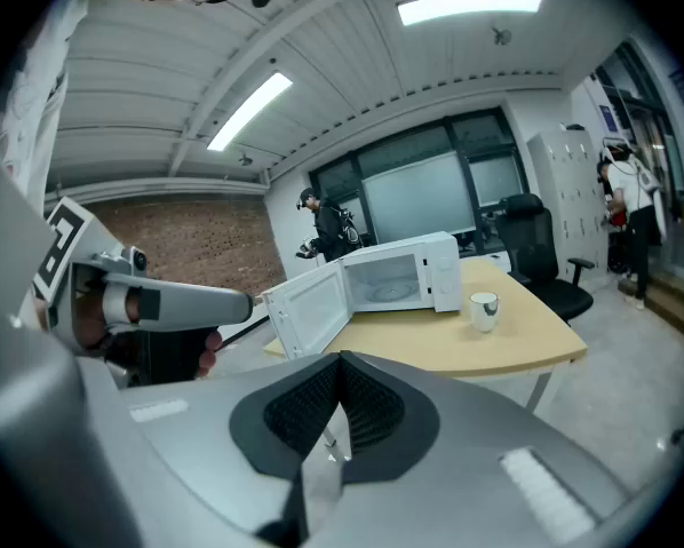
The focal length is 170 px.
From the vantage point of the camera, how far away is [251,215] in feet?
10.73

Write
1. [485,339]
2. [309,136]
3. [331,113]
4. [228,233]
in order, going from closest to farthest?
[485,339] → [331,113] → [309,136] → [228,233]

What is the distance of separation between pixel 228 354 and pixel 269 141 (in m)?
3.32

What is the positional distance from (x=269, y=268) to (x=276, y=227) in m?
0.94

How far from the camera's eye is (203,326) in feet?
0.30

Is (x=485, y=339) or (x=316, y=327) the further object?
(x=316, y=327)

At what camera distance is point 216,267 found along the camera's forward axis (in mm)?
2559

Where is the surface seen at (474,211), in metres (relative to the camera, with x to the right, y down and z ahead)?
(1.981, -0.943, 2.139)

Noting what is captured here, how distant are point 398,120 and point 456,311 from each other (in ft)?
9.40

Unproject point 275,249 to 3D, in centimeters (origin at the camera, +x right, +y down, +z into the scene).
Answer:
(-150.5, -54.0, 372.6)

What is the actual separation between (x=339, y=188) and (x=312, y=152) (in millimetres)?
827

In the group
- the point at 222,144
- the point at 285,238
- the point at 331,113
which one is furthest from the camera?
the point at 285,238

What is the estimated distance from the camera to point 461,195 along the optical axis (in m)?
2.19

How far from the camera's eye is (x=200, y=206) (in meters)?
2.36

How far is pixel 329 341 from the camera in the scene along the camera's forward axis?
1.860ft

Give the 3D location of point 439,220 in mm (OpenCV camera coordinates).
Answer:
(1547, -851, 2459)

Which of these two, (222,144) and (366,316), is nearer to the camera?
(366,316)

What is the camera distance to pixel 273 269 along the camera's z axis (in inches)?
143.11

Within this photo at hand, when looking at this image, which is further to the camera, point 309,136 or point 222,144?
point 309,136

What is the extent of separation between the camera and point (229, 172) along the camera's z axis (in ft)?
8.68

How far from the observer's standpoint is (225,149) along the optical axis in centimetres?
201.8

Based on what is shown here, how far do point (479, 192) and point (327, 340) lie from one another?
2.94 metres

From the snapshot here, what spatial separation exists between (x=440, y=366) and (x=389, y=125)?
10.114ft
